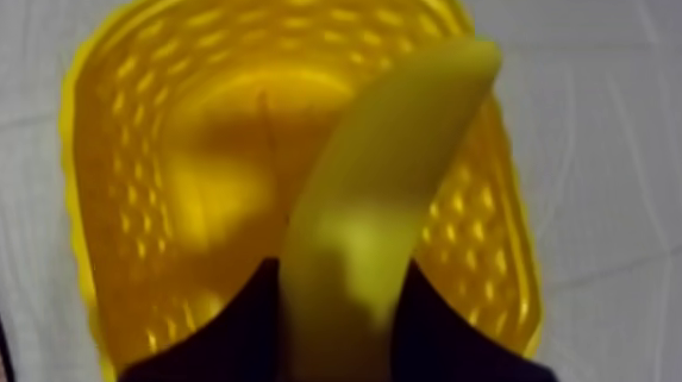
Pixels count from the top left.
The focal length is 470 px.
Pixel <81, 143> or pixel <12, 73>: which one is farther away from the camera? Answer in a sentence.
Depth comparison of pixel <81, 143> and pixel <12, 73>: the farther is pixel <12, 73>.
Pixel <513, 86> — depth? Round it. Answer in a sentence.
Measured from the camera, pixel <513, 86> is 31 cm away.
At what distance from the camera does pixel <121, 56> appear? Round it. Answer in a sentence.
The distance between the lens and pixel <121, 56> is 19 cm.
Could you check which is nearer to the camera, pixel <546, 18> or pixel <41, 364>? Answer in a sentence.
Comparing pixel <546, 18> and pixel <41, 364>, the smaller distance from the camera belongs to pixel <41, 364>.
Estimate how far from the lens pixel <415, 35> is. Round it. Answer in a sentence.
In this image, the depth of pixel <415, 35> is roughly 23 cm.
